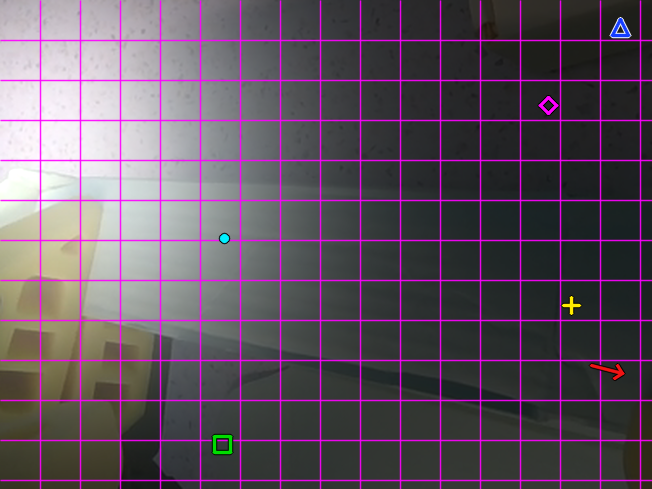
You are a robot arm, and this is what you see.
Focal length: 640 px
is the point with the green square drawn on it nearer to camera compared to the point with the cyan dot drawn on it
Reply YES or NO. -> NO
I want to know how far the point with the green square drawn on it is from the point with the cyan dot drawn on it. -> Roughly 7.3 in.
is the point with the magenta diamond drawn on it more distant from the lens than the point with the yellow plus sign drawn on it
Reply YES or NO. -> YES
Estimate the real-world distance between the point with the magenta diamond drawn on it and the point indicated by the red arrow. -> Looks like 4.8 in.
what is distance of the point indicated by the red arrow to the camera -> The depth is 3.6 in.
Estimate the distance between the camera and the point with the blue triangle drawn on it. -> Roughly 6.1 in.
